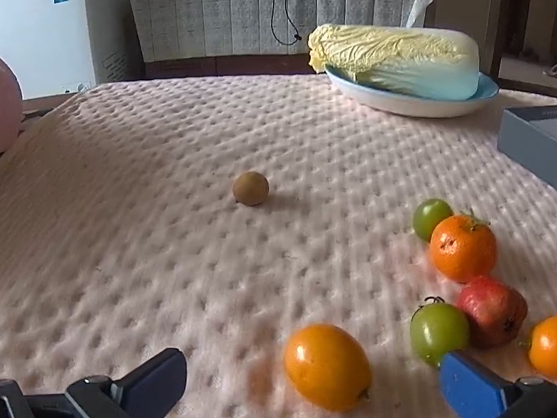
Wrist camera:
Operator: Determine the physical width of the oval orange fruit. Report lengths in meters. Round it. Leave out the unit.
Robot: 0.04
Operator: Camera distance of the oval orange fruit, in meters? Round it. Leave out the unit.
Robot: 0.16
